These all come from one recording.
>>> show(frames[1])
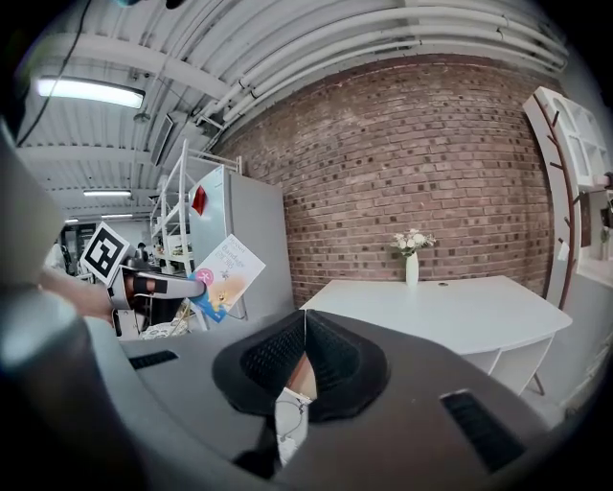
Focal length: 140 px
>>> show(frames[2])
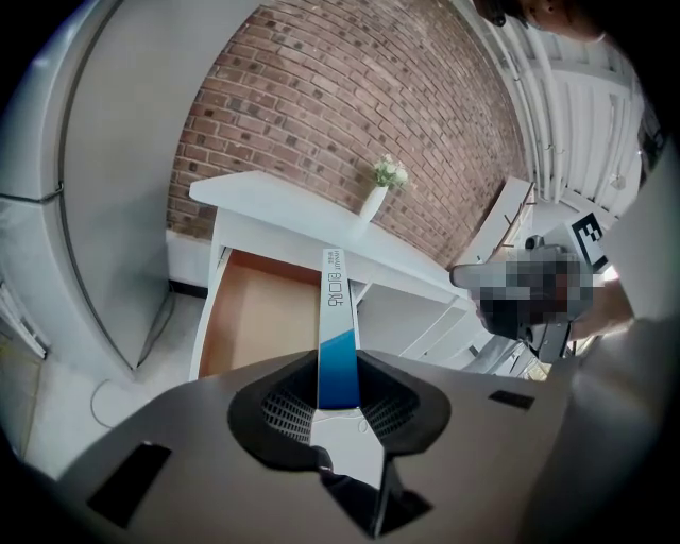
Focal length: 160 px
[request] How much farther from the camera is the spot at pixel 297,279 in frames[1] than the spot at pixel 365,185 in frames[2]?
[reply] 471 millimeters
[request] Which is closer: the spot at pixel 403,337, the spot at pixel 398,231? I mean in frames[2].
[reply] the spot at pixel 403,337
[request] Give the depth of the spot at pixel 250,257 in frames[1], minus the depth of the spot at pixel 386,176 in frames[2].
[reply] -375 millimeters
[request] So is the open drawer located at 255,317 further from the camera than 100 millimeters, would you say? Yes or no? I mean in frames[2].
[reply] yes
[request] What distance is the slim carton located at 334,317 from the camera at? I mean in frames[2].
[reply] about 114 millimeters
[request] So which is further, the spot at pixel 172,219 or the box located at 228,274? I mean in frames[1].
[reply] the spot at pixel 172,219
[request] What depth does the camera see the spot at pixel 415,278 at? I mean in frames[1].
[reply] about 698 millimeters
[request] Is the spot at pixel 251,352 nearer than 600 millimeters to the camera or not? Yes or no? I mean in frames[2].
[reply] yes
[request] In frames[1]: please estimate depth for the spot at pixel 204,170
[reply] about 1198 millimeters
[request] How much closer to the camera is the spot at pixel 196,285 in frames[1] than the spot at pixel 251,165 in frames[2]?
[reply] 355 millimeters
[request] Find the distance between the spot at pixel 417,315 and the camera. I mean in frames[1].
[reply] about 457 millimeters
